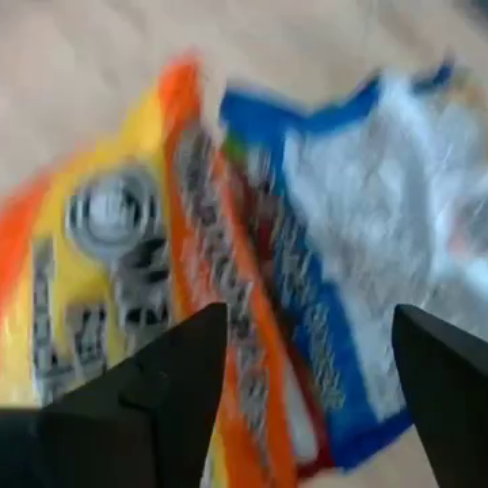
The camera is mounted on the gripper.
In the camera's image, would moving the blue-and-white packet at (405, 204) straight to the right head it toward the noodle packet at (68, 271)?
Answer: no
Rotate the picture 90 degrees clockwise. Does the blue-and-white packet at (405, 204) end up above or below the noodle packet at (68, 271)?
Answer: below
